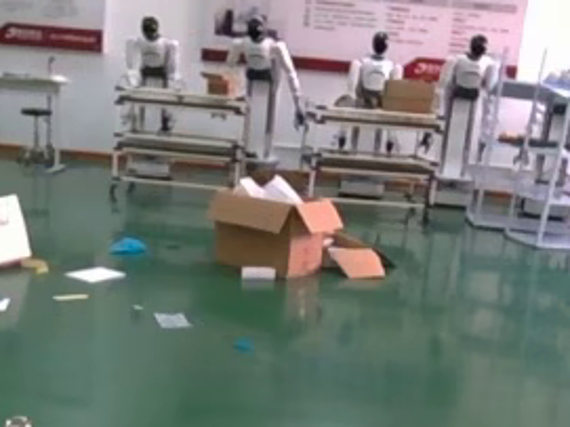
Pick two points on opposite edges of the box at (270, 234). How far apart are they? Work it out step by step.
True span: about 57.6 cm
Endpoints: (215, 229), (322, 240)
Span in the image = sqrt((322 - 215)^2 + (240 - 229)^2) = 108 px
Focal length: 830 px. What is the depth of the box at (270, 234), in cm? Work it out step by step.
Depth = focal length * true span / span in the image = 830 * 57.6 / 108 = 442.7 cm
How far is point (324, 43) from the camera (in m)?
5.924
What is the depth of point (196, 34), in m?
6.019
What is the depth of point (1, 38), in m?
6.219
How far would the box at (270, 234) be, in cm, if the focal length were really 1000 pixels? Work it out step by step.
Depth = focal length * true span / span in the image = 1000 * 57.6 / 108 = 533.3 cm
